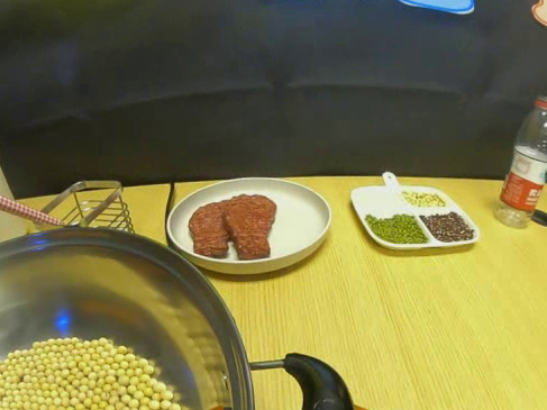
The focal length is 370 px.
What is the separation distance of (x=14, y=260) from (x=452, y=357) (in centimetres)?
37.2

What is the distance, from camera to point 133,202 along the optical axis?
1.875 ft

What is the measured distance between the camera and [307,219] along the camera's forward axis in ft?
1.57

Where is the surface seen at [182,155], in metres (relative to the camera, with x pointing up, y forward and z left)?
(0.101, 0.609, 0.156)

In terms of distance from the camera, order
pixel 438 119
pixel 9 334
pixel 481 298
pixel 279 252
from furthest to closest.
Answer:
pixel 438 119
pixel 279 252
pixel 481 298
pixel 9 334

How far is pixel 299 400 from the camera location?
0.24 metres

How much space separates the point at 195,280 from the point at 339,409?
97 millimetres

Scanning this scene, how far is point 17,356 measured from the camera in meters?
0.19

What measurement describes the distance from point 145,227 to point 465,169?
0.56 m

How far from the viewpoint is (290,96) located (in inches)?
21.83

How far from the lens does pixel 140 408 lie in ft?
0.54

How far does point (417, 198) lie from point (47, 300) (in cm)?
49.7

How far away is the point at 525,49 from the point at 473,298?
511 mm

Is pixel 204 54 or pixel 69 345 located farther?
pixel 204 54

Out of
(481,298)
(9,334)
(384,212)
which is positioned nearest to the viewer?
(9,334)

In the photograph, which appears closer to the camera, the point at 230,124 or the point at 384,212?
the point at 384,212

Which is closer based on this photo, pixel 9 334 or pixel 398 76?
pixel 9 334

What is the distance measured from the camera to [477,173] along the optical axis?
1.988 ft

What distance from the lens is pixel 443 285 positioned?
0.36 meters

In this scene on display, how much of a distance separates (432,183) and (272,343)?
1.481 ft

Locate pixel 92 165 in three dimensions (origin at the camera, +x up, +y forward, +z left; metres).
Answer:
(0.095, 0.609, 0.333)

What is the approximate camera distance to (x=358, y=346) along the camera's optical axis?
29.1 centimetres

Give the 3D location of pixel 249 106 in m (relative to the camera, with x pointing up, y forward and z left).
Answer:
(0.182, 0.563, 0.038)
